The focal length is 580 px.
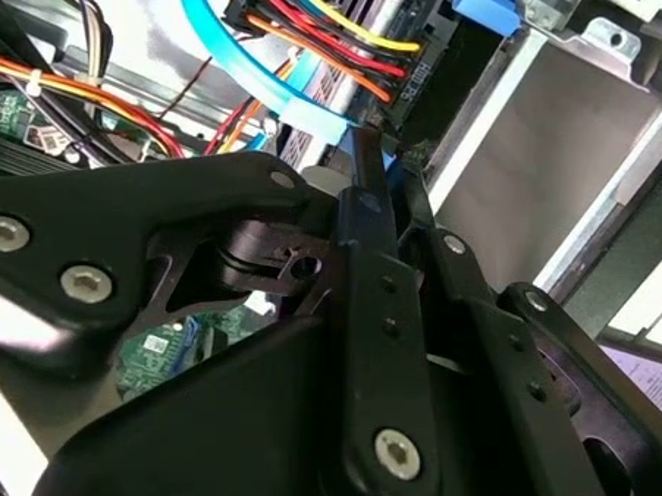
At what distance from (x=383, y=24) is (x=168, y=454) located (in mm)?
129

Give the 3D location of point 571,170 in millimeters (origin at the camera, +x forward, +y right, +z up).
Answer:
(215, 90, 29)

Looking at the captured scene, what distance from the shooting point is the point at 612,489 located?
9.8 centimetres

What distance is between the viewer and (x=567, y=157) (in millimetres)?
220

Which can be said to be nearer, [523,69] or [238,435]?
[238,435]

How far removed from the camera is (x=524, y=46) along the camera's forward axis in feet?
0.51

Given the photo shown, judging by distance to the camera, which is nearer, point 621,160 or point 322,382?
point 322,382

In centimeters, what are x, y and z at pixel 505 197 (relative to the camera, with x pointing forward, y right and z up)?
(25.6, 7.8, 2.3)

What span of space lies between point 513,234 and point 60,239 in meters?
0.20

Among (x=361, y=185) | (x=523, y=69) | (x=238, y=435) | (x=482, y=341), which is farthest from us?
(x=523, y=69)

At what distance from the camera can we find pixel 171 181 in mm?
94

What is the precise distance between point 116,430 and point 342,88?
0.405 ft

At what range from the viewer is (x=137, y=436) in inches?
2.43

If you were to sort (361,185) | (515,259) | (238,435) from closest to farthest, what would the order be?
(238,435) → (361,185) → (515,259)

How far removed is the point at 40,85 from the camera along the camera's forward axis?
200mm

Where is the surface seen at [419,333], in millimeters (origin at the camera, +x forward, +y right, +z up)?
(85, 13, -12)

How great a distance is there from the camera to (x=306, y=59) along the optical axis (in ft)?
0.73

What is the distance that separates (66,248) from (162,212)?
0.057 ft

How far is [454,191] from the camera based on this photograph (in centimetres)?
30.7

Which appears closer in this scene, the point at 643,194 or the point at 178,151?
the point at 643,194

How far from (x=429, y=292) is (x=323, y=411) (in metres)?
0.05

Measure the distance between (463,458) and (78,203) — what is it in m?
0.06

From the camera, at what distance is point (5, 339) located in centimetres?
6.8
